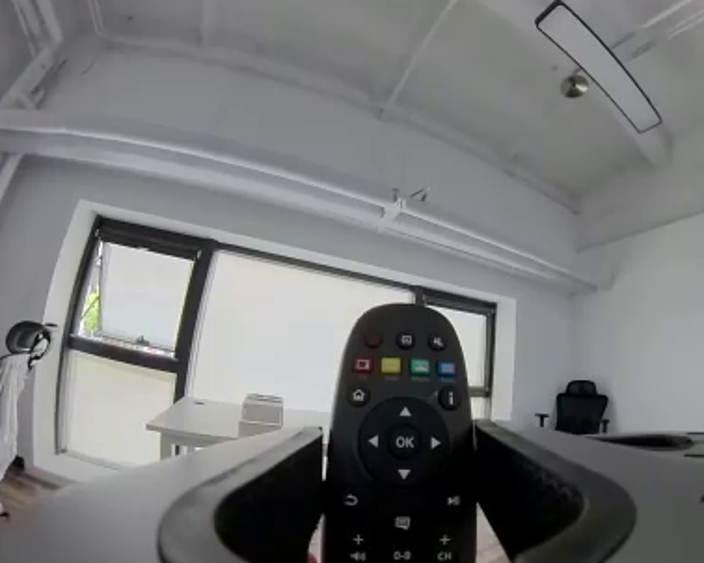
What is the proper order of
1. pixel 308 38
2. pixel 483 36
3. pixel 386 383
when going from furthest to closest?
1. pixel 308 38
2. pixel 483 36
3. pixel 386 383

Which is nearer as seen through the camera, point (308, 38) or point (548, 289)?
point (308, 38)

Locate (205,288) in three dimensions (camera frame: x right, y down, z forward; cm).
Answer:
(-102.5, 4.1, 190.4)

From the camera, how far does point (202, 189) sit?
5.729ft

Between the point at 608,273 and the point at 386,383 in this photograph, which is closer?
the point at 386,383

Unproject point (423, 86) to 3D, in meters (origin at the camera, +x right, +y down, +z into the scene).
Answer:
(0.549, -1.636, 2.031)

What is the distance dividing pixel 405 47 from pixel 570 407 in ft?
11.519

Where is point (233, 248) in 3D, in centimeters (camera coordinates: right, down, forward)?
(-86.7, -23.9, 202.3)

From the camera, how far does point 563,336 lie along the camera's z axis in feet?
8.103

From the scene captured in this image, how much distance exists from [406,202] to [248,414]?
1372 millimetres

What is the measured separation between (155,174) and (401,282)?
6.463 ft

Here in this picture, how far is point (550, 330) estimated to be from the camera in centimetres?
241.5

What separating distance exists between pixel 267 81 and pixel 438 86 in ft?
4.477

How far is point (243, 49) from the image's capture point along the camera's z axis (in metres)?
1.878

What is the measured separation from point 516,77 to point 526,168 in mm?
1139

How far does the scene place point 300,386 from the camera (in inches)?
78.91

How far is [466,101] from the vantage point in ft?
6.772

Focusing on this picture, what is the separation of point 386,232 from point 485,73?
1528 millimetres

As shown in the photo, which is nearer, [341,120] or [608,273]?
[341,120]

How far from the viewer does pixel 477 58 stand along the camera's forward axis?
1.685 m

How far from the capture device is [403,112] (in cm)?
219.6

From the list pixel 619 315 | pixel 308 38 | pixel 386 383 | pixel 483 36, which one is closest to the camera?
pixel 386 383

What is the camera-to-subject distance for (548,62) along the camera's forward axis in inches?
59.63
